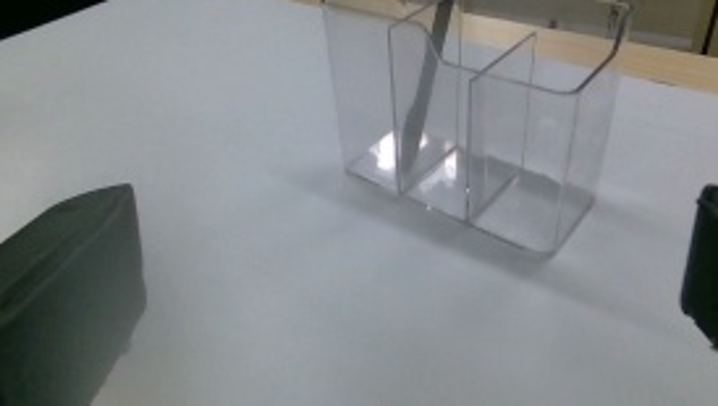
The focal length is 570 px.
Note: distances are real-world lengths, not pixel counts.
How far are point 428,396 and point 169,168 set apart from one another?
212 millimetres

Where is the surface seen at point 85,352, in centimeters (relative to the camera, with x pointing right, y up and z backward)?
(-3.5, -1.9, -7.4)

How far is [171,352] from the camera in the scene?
9.44 inches

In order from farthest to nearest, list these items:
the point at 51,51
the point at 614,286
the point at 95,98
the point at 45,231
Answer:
1. the point at 51,51
2. the point at 95,98
3. the point at 614,286
4. the point at 45,231

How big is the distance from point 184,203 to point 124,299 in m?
0.243

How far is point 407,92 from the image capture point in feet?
0.843

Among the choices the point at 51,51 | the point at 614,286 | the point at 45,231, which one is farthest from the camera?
the point at 51,51

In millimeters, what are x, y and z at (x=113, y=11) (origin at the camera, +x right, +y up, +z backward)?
(-253, 198, -574)

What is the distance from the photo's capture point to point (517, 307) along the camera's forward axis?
0.241 m

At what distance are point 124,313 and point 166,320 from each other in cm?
18.1

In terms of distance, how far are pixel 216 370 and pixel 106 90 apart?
0.956 ft

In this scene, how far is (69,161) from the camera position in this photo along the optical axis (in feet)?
1.182

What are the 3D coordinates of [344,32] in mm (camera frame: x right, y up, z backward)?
(-7, 80, -262)

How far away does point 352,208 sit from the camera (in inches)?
11.86

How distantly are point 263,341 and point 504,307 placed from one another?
0.101 meters

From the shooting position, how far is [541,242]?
0.257 meters

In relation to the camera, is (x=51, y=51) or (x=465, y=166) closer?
(x=465, y=166)

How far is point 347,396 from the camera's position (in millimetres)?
216

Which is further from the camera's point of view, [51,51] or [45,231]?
[51,51]

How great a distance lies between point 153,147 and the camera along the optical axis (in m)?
0.365

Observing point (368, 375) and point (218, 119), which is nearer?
point (368, 375)

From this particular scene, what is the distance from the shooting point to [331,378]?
0.223m

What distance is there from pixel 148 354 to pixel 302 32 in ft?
1.089
